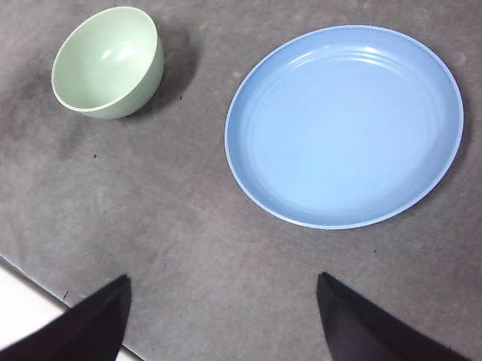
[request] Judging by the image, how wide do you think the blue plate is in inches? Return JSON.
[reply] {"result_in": 7.8}
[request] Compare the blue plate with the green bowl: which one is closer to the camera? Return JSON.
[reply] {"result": "blue plate"}
